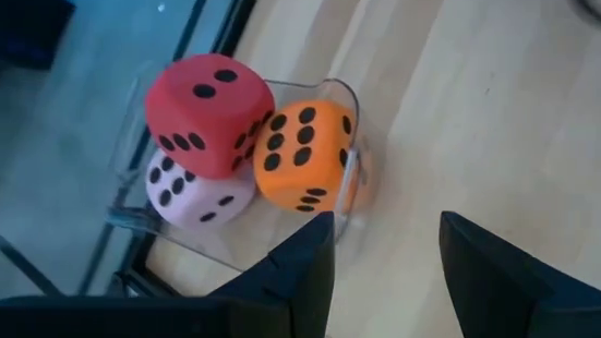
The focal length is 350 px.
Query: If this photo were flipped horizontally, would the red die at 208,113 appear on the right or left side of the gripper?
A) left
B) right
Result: B
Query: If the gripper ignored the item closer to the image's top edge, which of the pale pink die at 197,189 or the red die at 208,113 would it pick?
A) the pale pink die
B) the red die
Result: A
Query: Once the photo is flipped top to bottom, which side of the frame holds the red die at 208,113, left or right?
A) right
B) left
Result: B
